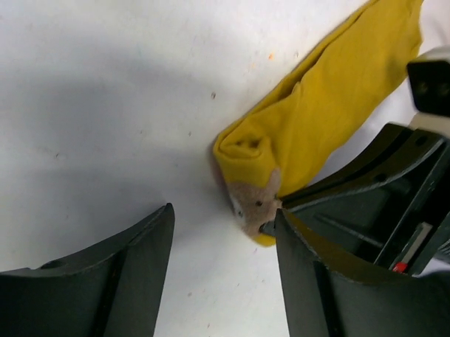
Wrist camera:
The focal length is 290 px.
What's the spacing between the jaw tips and the mustard-yellow fabric sock at (319,105)?
10.4 cm.
